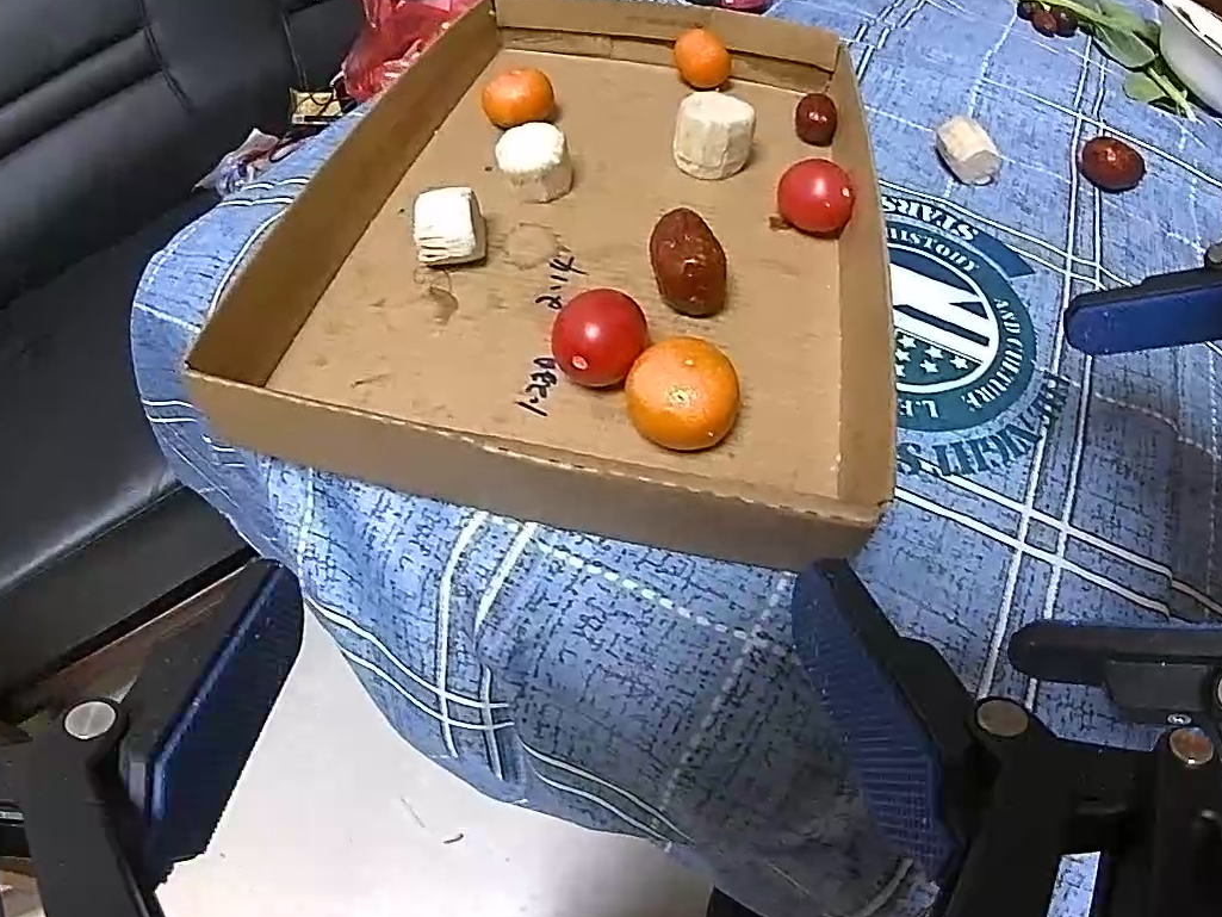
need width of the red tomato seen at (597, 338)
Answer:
roughly 0.027 m
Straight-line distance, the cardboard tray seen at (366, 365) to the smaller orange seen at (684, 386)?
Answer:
roughly 0.109 m
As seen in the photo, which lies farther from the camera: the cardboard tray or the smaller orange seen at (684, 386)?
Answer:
the cardboard tray
